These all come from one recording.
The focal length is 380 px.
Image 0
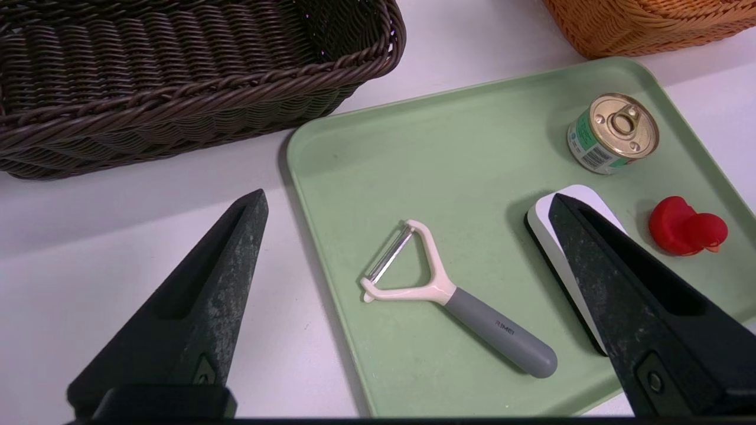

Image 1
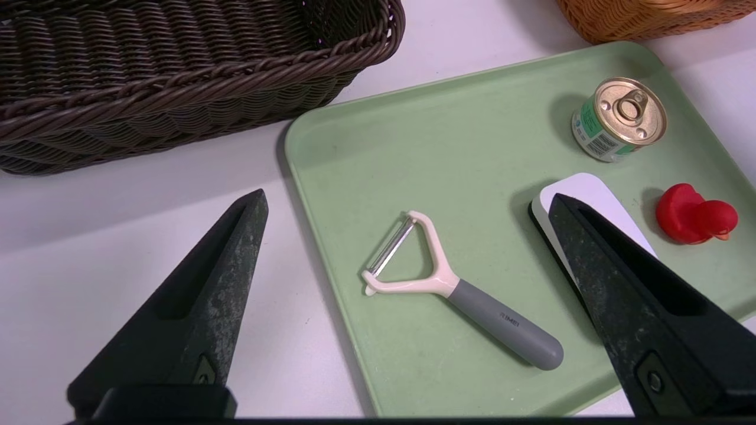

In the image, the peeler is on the right.
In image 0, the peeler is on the right.
